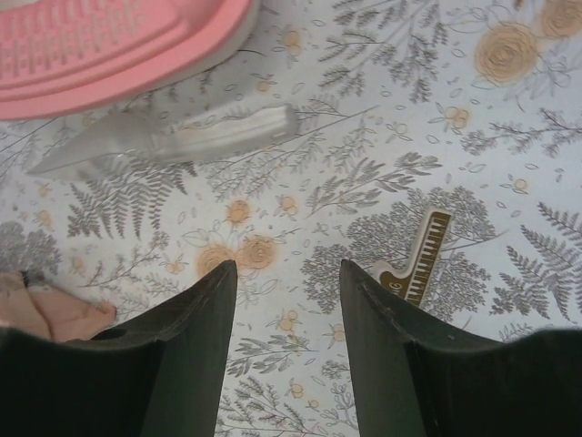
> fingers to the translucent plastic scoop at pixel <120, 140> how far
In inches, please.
About 7.7 in.
